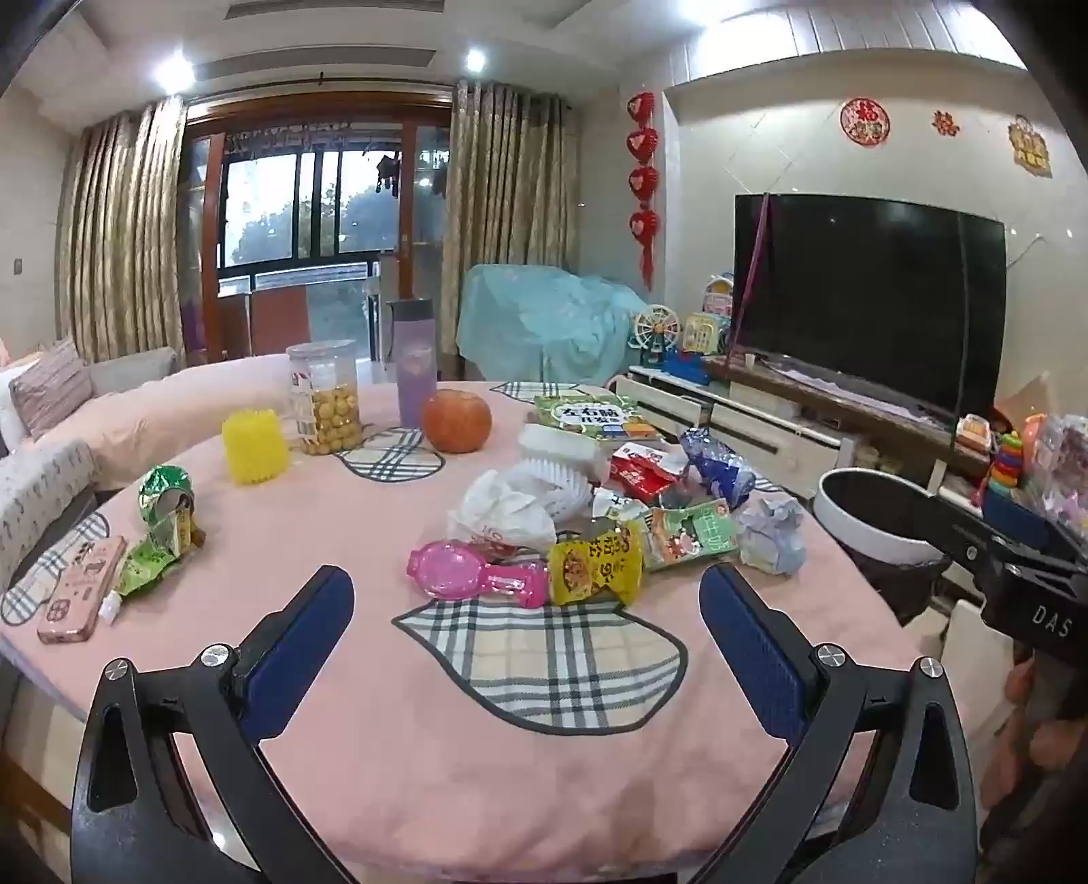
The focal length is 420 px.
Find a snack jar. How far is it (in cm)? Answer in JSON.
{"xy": [323, 369], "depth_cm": 51.1}
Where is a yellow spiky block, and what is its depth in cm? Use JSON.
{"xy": [255, 446], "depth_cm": 42.2}
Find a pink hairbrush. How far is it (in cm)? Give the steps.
Location: (447, 569)
Endpoints: (407, 566), (548, 580)
Apparent size = √((548 − 407)² + (580 − 566)²) = 142 px
Physical size ≈ 10.6 cm
Distance from the camera = focal length × physical size / apparent size = 420 × 10.6 / 142 = 31.4 cm
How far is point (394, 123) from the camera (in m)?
2.296
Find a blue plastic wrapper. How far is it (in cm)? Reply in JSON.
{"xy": [727, 474], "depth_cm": 40.6}
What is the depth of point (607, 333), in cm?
204.4
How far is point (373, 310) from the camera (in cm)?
374.4
